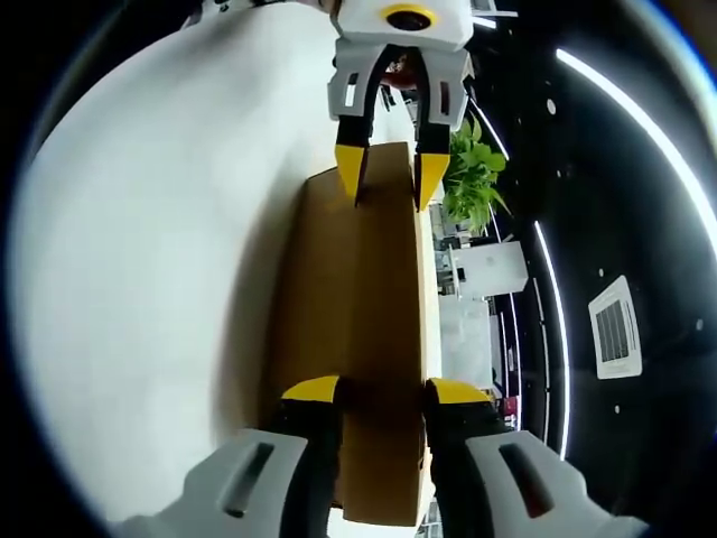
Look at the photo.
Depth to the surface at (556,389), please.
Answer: 3.162 meters
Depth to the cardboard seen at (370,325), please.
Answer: 0.129 meters
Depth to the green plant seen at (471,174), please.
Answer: 0.601 meters
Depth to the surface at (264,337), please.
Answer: 0.164 meters
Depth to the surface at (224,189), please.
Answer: 0.142 meters
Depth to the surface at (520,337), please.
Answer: 4.645 meters
